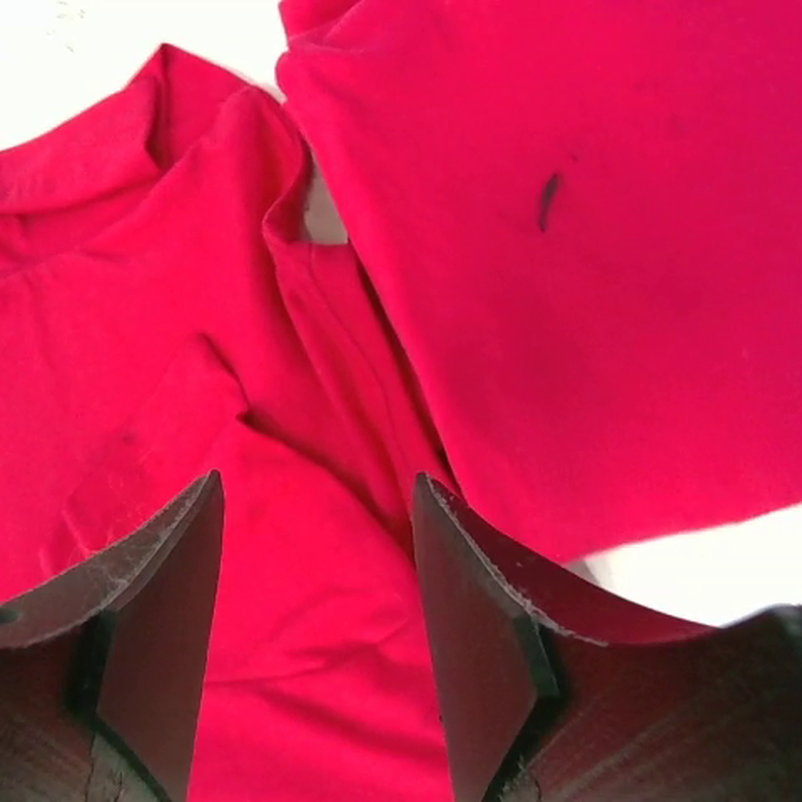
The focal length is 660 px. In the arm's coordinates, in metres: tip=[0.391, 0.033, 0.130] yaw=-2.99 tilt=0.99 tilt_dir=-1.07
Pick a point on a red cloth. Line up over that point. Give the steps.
Red cloth: at (600, 199)
Going straight down, the gripper lands at: (437, 470)
Offset right in the image ≈ 0.056 m
Offset up in the image ≈ 0.083 m
Image right, in the arm's axes = (cos(yaw), sin(yaw)) = (cos(-2.99), sin(-2.99)) = (-0.989, -0.151)
Image up, in the arm's axes = (-sin(yaw), cos(yaw)) = (0.151, -0.989)
Move = offset right × image right + offset up × image up = 0.056 × (-0.989, -0.151) + 0.083 × (0.151, -0.989) = (-0.043, -0.091) m
New position = tip + move = (0.391, 0.033) + (-0.043, -0.091) = (0.348, -0.058) m
Length of the move = √((-0.043)² + (-0.091)²) = 0.101 m
Lined up before moving (within 0.02 m)? 0.101 ≥ 0.02, so no
